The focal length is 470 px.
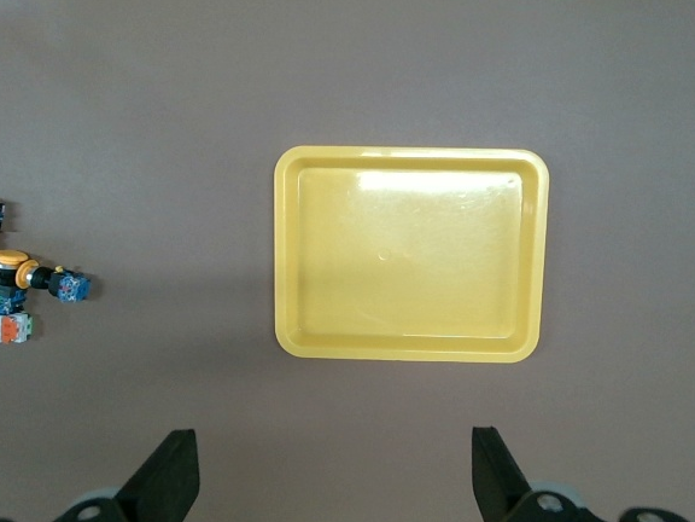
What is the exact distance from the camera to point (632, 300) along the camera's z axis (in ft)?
1.905

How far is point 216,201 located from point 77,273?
0.209 m

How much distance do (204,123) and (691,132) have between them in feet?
1.990

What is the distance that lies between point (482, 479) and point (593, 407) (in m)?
0.561

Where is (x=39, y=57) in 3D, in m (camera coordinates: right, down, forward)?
(-0.393, -0.259, 0.610)

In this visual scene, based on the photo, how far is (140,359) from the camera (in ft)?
2.111

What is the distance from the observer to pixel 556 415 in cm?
60.4

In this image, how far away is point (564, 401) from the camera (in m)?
0.601

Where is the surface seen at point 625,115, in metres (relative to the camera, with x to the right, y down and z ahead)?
(0.342, -0.179, 0.558)

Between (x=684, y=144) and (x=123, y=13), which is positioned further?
(x=123, y=13)

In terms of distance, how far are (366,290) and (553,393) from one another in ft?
0.925

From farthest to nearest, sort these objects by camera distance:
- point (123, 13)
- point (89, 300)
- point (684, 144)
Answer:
point (89, 300) > point (123, 13) > point (684, 144)

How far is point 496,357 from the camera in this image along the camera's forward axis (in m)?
0.579

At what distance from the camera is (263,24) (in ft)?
1.911

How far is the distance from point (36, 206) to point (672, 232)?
82.5 cm

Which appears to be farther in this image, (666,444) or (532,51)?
(666,444)

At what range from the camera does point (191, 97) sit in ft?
1.966

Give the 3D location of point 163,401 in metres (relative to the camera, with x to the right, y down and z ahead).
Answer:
(-0.253, 0.193, 0.647)

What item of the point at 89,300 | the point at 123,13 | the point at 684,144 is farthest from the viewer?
the point at 89,300

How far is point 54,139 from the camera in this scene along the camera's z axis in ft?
2.034

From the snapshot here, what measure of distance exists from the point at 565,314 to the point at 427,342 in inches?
7.14

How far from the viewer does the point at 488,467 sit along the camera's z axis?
12.5 cm
